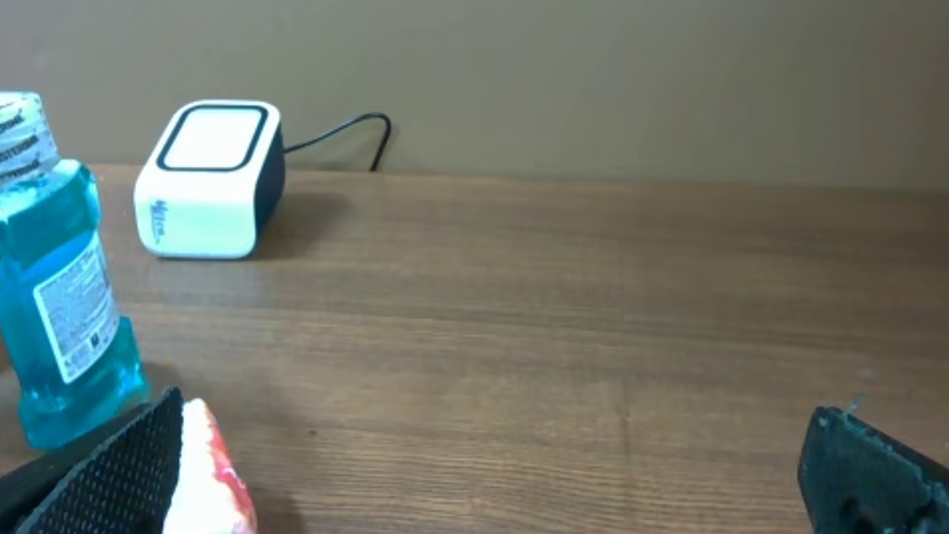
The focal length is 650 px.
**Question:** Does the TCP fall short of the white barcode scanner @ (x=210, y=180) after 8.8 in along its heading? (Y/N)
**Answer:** Y.

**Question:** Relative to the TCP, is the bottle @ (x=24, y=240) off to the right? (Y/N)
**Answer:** N.

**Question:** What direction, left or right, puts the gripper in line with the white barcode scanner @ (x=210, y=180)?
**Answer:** left

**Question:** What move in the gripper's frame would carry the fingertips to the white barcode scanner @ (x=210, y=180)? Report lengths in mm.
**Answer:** left 207, then down 112, then forward 362

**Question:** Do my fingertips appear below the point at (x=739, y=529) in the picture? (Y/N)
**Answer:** N.

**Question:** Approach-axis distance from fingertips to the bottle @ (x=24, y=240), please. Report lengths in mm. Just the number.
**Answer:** 169

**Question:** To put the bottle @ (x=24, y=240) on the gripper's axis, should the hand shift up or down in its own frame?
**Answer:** down

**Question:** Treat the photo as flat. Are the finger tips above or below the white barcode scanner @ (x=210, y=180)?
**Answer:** Below.

